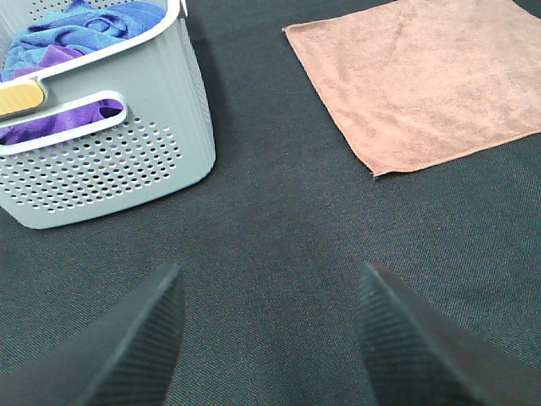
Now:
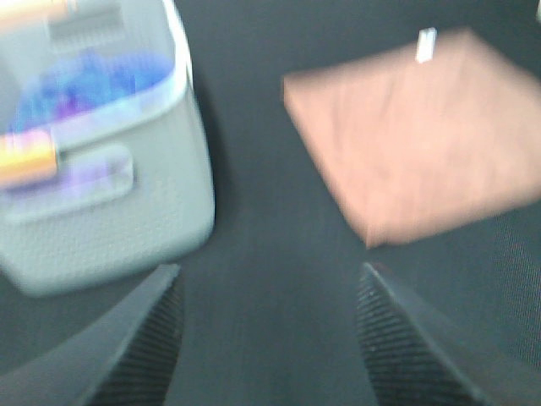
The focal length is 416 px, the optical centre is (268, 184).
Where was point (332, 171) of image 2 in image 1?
[337, 111]
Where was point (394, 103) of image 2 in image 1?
[403, 40]
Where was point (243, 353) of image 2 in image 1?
[244, 290]
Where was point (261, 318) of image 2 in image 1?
[263, 256]
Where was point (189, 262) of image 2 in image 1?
[189, 204]
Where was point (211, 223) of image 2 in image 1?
[211, 165]
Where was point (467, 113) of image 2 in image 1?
[480, 48]
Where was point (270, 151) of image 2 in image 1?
[271, 93]
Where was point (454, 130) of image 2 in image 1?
[467, 66]
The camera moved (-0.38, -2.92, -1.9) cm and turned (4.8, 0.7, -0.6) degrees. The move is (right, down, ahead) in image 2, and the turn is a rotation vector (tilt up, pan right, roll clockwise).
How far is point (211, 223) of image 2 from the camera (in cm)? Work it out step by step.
Same point in image 1: (211, 165)
Lens distortion: small
Corrected for the turn = (211, 165) rotated by (-4.8, -0.7, 0.6) degrees = (206, 199)
Disparity in y = 199 - 223 = -24 px
Pixels from centre = 199 - 184 = 15 px
Depth = (focal length * move down - pixels from centre * move ahead) / disparity = (416 * (-2.92) - 15 * (-1.9)) / (-24) = (-1214.72 - (-28.5)) / (-24) = -1186.22 / (-24) = 49.4 cm
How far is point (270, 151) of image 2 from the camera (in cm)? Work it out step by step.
Same point in image 1: (271, 93)
Lens distortion: small
Corrected for the turn = (271, 93) rotated by (-4.8, -0.7, 0.6) degrees = (267, 129)
Disparity in y = 129 - 151 = -22 px
Pixels from centre = 129 - 184 = -55 px
Depth = (focal length * move down - pixels from centre * move ahead) / disparity = (416 * (-2.92) - (-55) * (-1.9)) / (-22) = (-1214.72 - 104.5) / (-22) = -1319.22 / (-22) = 60.0 cm
